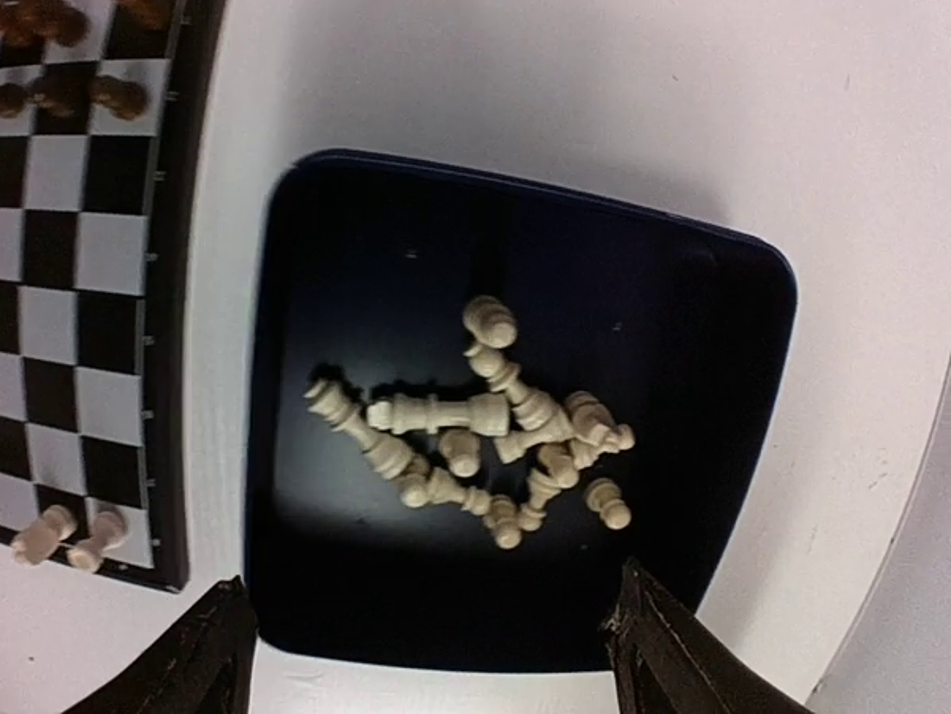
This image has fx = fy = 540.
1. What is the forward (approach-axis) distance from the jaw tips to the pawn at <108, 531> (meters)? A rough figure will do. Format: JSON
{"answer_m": 0.08}
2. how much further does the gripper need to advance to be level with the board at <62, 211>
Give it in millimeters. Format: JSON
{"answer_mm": 129}
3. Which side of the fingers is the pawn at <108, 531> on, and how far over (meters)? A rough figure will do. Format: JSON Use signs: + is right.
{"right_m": -0.14}
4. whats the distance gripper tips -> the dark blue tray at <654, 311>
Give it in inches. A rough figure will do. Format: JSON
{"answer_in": 7}
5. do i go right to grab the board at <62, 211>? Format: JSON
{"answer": false}
